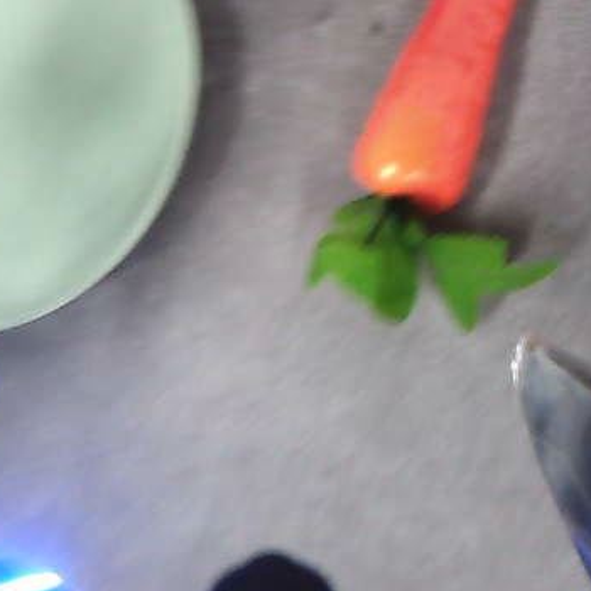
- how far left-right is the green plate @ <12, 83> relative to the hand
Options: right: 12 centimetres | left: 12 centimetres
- left: 12 centimetres
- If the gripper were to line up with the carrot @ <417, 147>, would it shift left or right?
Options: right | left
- right
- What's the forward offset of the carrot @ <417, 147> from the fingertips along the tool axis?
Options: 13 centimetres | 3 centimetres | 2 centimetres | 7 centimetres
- 13 centimetres
